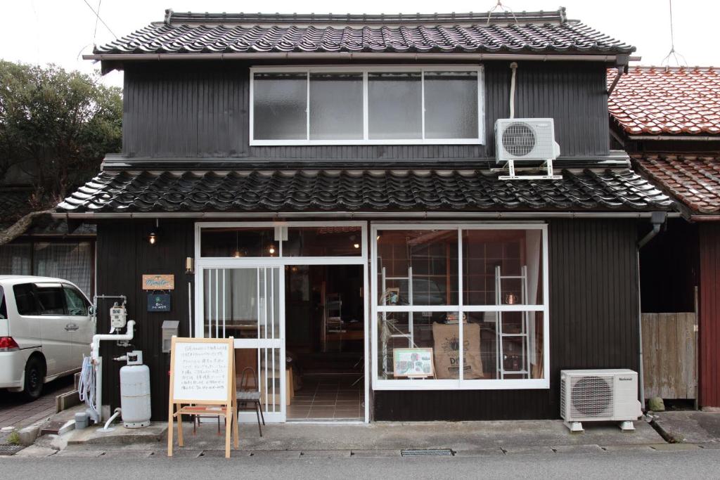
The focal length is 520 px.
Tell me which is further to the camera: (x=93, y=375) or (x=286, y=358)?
(x=286, y=358)

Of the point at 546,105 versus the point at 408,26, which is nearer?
the point at 546,105

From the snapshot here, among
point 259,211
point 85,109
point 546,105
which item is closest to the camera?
point 259,211

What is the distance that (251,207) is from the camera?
7.15m

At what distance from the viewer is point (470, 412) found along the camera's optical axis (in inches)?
306

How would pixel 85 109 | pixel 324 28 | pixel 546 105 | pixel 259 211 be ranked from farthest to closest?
pixel 85 109, pixel 324 28, pixel 546 105, pixel 259 211

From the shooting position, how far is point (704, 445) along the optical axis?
274 inches

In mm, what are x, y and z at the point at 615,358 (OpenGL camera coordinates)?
(3776, -1745, -7738)

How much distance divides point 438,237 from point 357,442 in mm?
3147

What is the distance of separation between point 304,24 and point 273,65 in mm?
3395

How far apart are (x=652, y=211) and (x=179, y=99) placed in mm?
7427

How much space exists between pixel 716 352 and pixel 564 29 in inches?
258

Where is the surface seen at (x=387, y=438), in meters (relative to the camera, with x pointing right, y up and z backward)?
(0.37, -2.71, -7.16)

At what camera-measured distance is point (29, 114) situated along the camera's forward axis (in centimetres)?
1246

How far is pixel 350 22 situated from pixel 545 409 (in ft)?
28.4

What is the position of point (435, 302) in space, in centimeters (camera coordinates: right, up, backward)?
(114, -95, -792)

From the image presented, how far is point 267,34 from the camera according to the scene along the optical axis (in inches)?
407

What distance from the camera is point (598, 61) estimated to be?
855 centimetres

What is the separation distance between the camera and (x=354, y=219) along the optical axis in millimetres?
7824

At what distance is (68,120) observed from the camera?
1285 centimetres

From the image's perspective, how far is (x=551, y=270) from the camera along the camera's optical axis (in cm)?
783

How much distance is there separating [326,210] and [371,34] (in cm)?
515

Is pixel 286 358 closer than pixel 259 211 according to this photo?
No
